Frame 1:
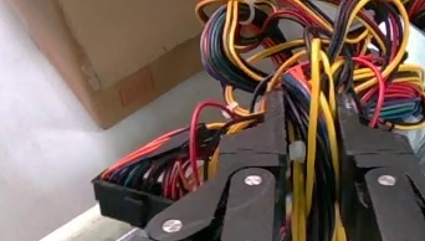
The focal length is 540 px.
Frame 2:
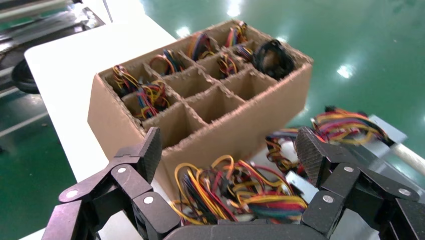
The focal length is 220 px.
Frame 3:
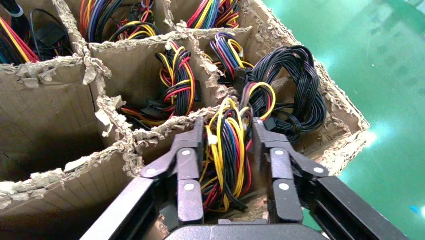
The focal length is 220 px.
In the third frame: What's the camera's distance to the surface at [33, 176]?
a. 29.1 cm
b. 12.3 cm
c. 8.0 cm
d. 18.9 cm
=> b
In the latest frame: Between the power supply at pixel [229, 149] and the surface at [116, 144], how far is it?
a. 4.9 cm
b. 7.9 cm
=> b
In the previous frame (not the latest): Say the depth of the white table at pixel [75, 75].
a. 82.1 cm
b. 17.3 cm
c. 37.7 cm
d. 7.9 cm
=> a
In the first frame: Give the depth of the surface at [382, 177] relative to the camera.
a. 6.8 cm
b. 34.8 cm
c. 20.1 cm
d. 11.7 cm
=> d
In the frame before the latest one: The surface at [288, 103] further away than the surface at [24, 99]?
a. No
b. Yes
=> a
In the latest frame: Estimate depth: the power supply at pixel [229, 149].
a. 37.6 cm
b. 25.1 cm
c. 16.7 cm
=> c
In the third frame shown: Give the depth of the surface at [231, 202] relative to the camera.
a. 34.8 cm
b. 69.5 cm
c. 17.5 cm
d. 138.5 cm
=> c
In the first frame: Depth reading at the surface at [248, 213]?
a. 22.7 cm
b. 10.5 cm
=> b
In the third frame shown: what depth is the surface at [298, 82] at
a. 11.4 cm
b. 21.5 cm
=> b
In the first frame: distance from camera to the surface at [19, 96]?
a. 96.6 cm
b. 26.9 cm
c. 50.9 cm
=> c
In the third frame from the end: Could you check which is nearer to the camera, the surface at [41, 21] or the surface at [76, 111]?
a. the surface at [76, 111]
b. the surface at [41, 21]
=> b
